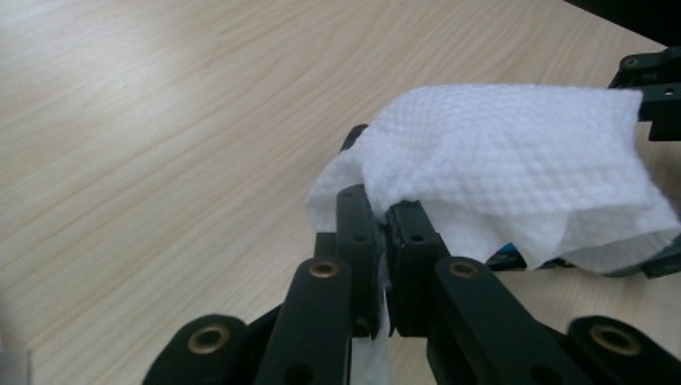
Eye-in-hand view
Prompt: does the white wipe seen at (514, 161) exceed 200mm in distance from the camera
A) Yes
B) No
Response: B

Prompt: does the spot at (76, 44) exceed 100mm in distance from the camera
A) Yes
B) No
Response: A

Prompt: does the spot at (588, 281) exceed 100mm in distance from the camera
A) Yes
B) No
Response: A

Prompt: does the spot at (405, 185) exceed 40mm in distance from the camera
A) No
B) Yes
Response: B

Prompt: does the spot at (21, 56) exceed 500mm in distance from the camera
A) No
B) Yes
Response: A

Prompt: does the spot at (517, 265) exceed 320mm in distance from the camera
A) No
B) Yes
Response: A

